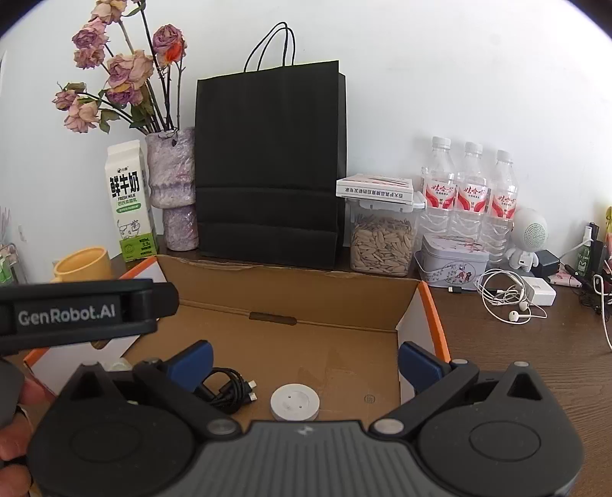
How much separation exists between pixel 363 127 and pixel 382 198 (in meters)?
0.205

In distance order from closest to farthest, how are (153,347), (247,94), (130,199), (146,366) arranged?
(146,366)
(153,347)
(247,94)
(130,199)

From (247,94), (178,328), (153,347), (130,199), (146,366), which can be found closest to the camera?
(146,366)

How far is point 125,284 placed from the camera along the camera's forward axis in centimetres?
8.0

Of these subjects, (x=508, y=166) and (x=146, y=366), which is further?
(x=508, y=166)

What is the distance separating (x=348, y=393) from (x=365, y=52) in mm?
527

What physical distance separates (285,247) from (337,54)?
1.216ft

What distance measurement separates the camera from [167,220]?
0.508 meters

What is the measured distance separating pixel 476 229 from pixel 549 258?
0.661 feet

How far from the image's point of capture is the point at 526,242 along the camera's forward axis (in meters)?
0.403

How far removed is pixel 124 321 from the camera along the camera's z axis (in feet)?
0.267

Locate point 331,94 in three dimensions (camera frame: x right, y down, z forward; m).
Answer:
(0.034, -0.255, 0.339)

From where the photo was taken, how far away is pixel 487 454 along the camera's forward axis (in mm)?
40

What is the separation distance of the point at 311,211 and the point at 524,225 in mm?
384

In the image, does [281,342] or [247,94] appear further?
[247,94]

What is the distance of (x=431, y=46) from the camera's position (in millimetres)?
344

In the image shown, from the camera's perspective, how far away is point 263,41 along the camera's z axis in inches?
15.75

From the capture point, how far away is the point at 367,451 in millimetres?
47

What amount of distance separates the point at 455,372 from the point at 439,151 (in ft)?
1.470

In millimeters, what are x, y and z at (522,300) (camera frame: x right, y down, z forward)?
(329, 37, 341)

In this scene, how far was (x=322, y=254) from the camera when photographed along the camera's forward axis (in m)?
0.454

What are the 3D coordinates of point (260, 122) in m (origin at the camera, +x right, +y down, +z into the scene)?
(-0.071, -0.238, 0.389)

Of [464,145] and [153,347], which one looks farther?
[464,145]
